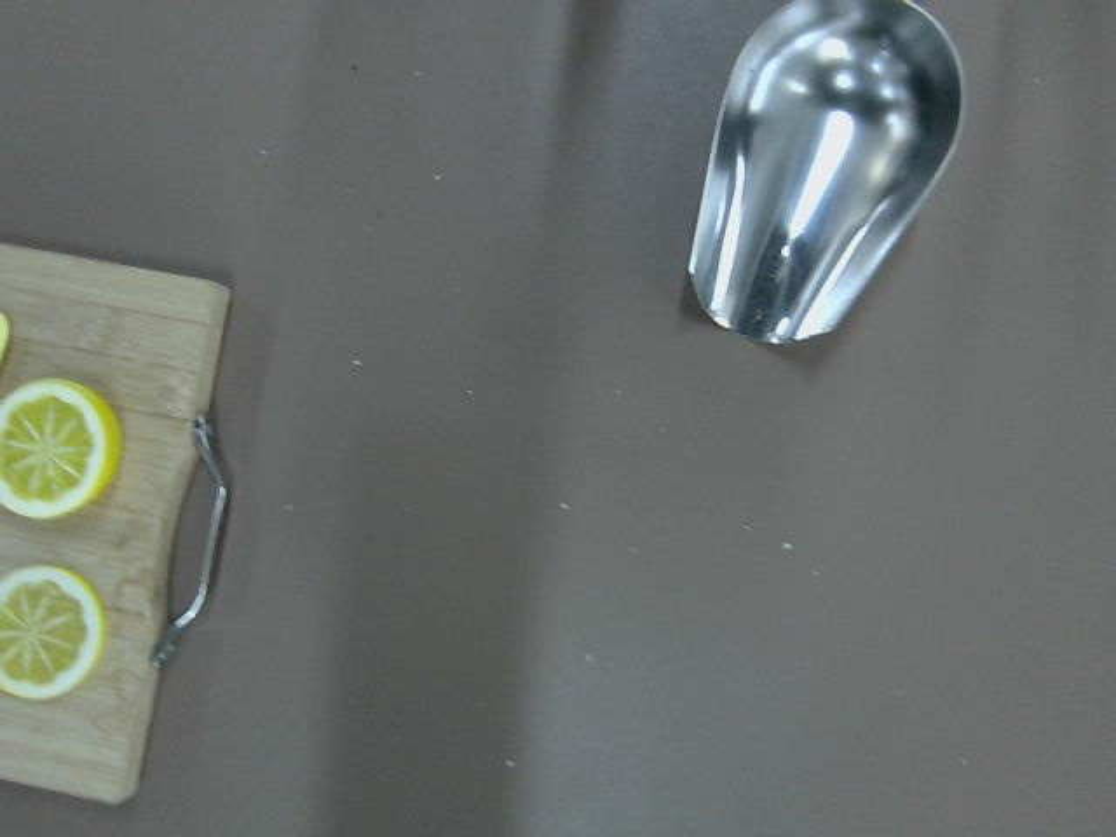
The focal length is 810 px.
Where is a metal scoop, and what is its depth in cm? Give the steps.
Position in the image: (839, 122)
Edge pixels: (713, 140), (926, 194)
Apparent span = √((926 − 713)² + (194 − 140)²) = 220 px
Actual span ≈ 9.4 cm
Depth = focal length × actual span / apparent span = 810 × 9.4 / 220 = 34.6 cm
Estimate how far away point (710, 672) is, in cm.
36.5
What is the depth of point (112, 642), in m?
0.361
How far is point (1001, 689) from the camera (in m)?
0.359
